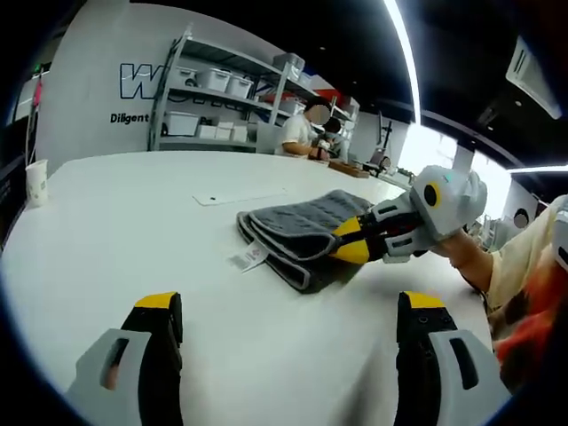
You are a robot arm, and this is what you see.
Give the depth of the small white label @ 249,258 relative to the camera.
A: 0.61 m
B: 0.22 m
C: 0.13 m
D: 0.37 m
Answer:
B
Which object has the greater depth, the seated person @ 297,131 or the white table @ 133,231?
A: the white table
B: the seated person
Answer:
B
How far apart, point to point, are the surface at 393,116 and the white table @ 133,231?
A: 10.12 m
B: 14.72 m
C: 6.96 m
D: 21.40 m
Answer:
C
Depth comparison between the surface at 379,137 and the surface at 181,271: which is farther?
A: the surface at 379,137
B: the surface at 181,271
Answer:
A
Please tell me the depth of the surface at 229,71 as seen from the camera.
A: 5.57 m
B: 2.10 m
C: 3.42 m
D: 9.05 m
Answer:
B
